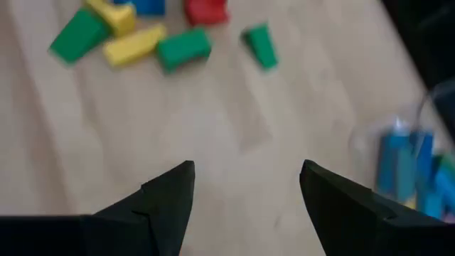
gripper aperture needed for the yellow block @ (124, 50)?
1.1 in.

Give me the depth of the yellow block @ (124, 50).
10.4 in.

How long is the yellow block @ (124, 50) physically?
2.8 in.

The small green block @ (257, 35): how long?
2.3 in.

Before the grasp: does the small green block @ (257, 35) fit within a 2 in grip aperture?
Yes.

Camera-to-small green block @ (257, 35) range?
12.0 in.

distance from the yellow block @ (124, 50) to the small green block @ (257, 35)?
6.6 in.

